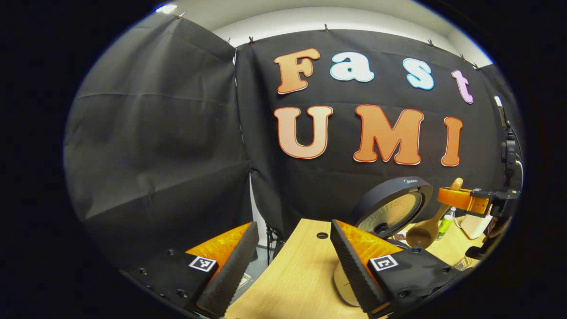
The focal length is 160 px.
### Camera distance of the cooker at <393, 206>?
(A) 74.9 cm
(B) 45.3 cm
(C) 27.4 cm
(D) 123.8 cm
C

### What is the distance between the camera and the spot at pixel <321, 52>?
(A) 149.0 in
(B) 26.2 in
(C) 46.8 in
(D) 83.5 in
B

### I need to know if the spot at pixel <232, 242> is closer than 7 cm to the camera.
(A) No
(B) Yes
A

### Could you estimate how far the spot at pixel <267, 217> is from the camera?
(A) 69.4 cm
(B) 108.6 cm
B

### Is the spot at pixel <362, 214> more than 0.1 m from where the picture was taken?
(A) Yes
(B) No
A

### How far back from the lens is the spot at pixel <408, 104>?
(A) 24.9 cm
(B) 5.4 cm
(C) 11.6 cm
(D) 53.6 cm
D

